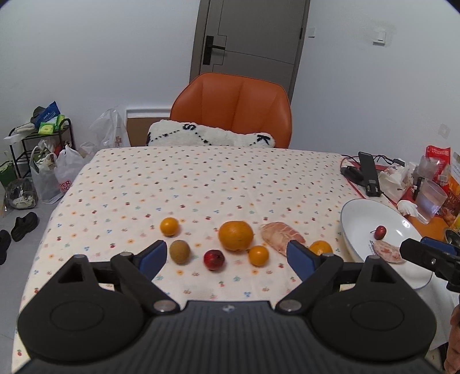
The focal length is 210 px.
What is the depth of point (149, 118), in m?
1.491
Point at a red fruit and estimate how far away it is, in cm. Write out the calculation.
Location: (214, 259)
Endpoints: (203, 260), (225, 260)
Size in pixels = 225 - 203 = 22 px
Real size ≈ 2.5 cm
Depth = focal length * real size / size in pixels = 210 * 2.5 / 22 = 23.9 cm
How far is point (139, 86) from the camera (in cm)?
139.8
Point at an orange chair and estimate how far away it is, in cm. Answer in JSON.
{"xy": [233, 106], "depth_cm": 82.1}
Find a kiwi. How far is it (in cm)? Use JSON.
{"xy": [180, 252], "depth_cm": 23.4}
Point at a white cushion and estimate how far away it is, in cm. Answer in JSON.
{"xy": [210, 135], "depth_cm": 75.5}
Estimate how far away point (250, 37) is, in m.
1.345
